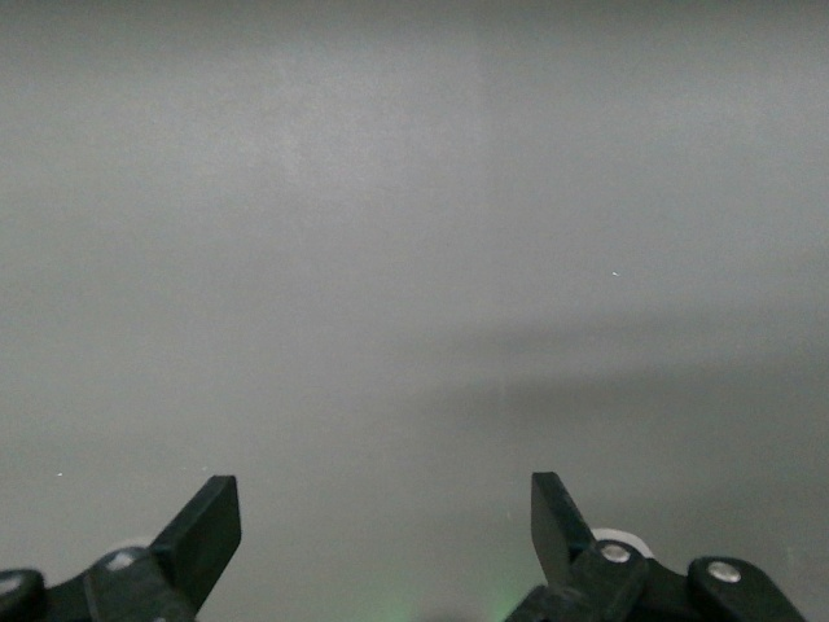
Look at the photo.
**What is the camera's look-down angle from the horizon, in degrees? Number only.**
80

